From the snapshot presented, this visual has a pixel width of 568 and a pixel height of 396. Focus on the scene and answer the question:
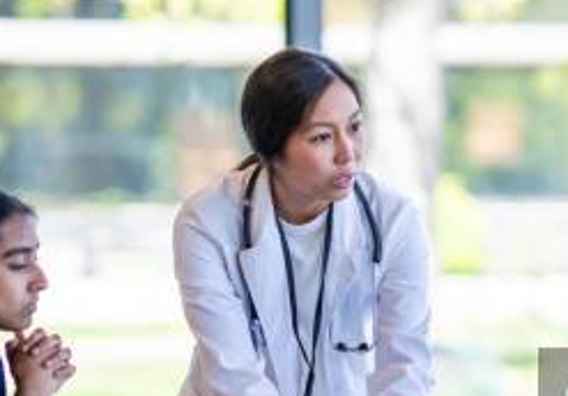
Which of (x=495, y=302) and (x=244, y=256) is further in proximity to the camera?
(x=495, y=302)

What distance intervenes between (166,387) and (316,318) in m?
3.62

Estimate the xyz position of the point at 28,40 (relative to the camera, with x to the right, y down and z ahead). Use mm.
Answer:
(-741, -457, 10219)

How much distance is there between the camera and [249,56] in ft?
34.2

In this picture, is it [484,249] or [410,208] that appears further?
[484,249]

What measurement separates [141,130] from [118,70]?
19cm

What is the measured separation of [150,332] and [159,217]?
1.24 ft

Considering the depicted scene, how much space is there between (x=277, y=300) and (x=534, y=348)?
4159mm

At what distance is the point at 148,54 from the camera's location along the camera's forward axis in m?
10.5

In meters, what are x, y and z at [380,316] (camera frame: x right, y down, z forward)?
(0.19, 0.23, 6.94)

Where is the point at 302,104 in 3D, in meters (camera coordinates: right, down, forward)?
(0.04, -0.18, 6.77)

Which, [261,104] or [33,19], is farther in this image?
[33,19]

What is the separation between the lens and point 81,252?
10.4m

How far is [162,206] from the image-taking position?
10.5 meters

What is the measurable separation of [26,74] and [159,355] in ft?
3.01

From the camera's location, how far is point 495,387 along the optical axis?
10898 mm

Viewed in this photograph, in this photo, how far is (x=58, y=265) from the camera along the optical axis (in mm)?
10339

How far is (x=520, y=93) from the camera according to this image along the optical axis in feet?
35.4

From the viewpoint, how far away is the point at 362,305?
6.93 meters

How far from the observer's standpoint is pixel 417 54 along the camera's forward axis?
10741 mm

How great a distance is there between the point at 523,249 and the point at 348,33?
0.92m
